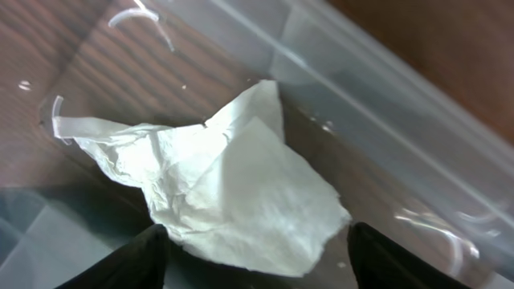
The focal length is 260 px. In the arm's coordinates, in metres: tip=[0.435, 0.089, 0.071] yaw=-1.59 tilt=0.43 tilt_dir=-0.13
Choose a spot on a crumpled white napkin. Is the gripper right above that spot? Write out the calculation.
Crumpled white napkin: pixel (233, 197)
Spot straight below the gripper: (252, 202)
Gap right in the picture ≈ -0.011 m
Gap up in the picture ≈ 0.003 m
Picture right, in the arm's axes = (cos(yaw), sin(yaw)) = (cos(-1.59), sin(-1.59)) = (-0.019, -1.000)
Picture up, in the arm's axes = (-sin(yaw), cos(yaw)) = (1.000, -0.019)
Move = gap right * picture right + gap up * picture up = -0.011 * (-0.019, -1.000) + 0.003 * (1.000, -0.019) = (0.003, 0.011) m
Goal = tip + move = (0.435, 0.089) + (0.003, 0.011) = (0.438, 0.100) m
Length of the move = sqrt(0.003^2 + 0.011^2) = 0.011 m
Lined up (within 0.02 m)? 0.011 < 0.02, so yes
